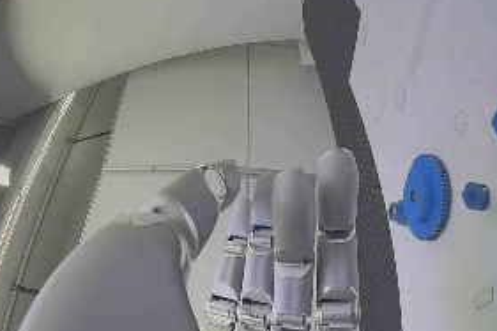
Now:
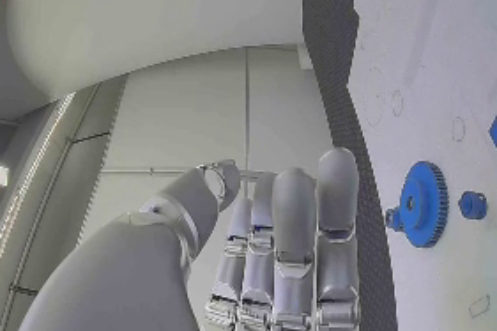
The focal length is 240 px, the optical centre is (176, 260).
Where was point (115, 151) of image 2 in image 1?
[117, 150]
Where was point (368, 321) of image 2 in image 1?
[372, 315]
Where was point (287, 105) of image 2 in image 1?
[288, 101]
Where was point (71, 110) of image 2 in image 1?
[72, 110]
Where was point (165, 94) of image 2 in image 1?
[166, 92]
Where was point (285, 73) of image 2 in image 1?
[287, 69]
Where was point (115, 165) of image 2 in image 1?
[117, 163]
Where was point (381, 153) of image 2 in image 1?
[383, 146]
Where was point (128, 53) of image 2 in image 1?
[128, 52]
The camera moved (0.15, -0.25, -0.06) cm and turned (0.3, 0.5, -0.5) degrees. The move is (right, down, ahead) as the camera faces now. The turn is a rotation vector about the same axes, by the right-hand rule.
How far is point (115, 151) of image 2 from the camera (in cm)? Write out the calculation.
In image 1: (117, 150)
Lens distortion: too large to triangulate
Depth by eye: about 139.2 cm
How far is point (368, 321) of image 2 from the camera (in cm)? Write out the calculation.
In image 1: (372, 315)
Lens distortion: too large to triangulate
Depth by eye: about 27.1 cm
